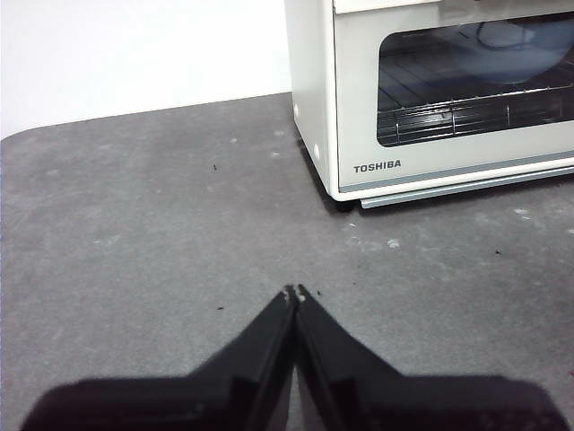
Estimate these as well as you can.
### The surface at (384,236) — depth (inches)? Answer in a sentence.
Relative to the camera, the surface at (384,236) sits at a depth of 13.9 inches.

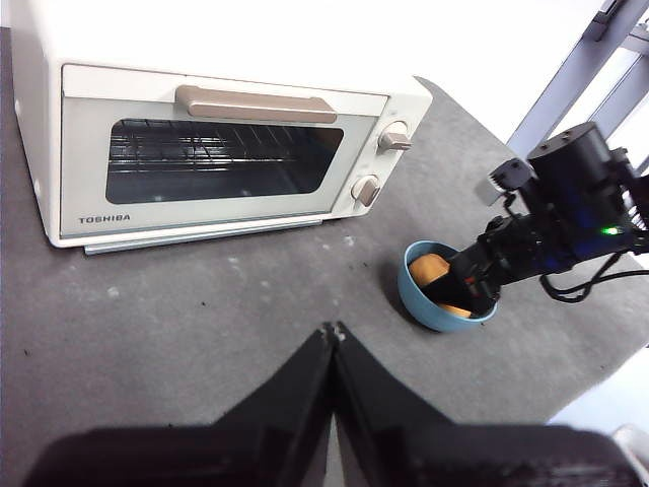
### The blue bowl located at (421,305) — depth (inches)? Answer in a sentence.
Relative to the camera, the blue bowl located at (421,305) sits at a depth of 20.0 inches.

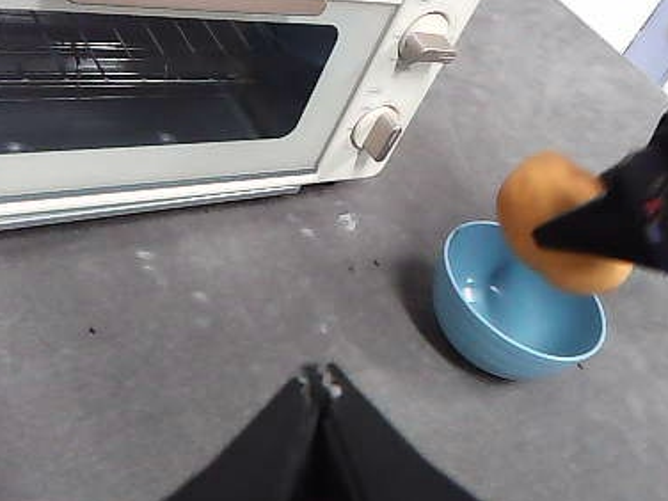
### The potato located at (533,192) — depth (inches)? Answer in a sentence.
Relative to the camera, the potato located at (533,192) sits at a depth of 19.2 inches.

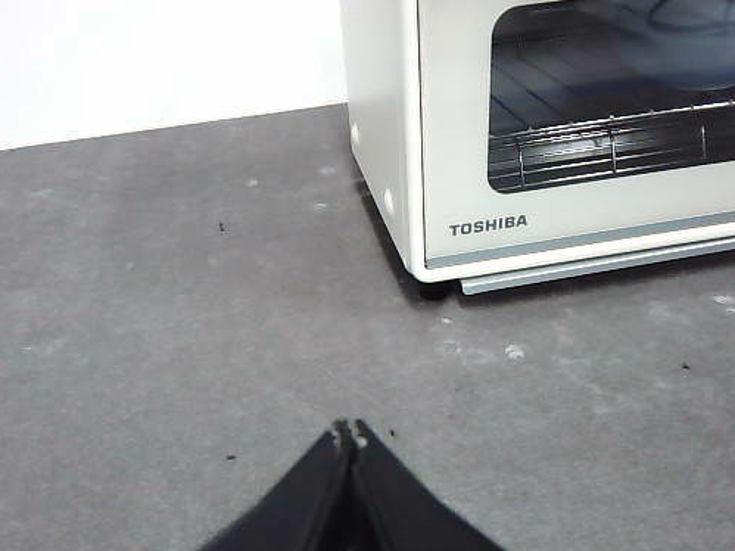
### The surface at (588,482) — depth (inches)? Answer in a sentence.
Relative to the camera, the surface at (588,482) sits at a depth of 10.6 inches.

